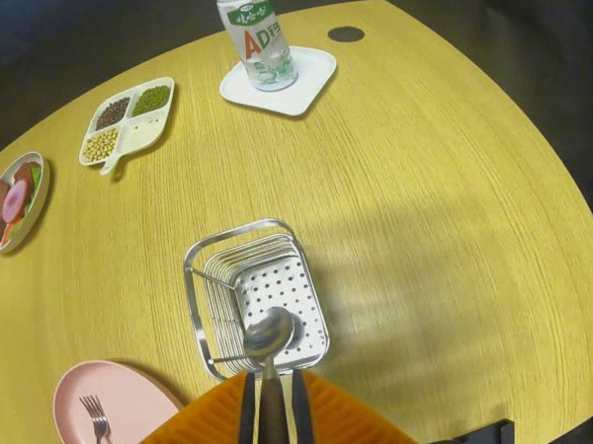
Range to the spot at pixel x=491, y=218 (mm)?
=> Roughly 270 millimeters.
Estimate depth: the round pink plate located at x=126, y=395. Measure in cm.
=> Estimated at 24.1 centimeters.
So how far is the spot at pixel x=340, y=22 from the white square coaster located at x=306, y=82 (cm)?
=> roughly 22.2 centimeters
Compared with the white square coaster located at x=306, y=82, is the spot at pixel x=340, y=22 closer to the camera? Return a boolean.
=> false
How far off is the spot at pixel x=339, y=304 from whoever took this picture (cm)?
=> Its depth is about 26.1 centimeters.
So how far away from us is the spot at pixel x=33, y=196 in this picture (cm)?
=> About 37.7 centimeters from the camera.
